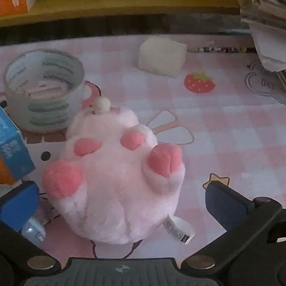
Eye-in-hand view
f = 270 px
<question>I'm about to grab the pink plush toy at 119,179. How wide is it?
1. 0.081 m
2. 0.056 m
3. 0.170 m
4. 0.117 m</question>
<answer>1</answer>
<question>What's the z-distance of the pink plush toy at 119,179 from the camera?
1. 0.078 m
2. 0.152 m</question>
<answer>2</answer>
